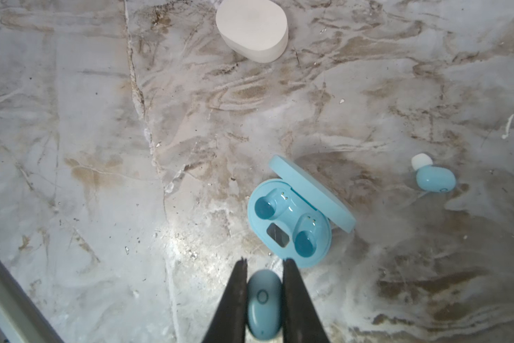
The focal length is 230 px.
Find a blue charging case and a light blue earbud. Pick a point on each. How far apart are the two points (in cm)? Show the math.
Blue charging case: at (292, 207), depth ≈ 15.5 cm
Light blue earbud: at (435, 179), depth ≈ 14.9 cm
Offset across the image ≈ 9.3 cm
Depth offset = 15.5 - 14.9 = 0.6 cm
Straight-line distance = sqrt(offset across the image^2 + depth offset^2) = sqrt(9.3^2 + 0.6^2) = 9.3 cm
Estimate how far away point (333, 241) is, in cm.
16.3
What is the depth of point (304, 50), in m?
0.193
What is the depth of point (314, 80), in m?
0.187
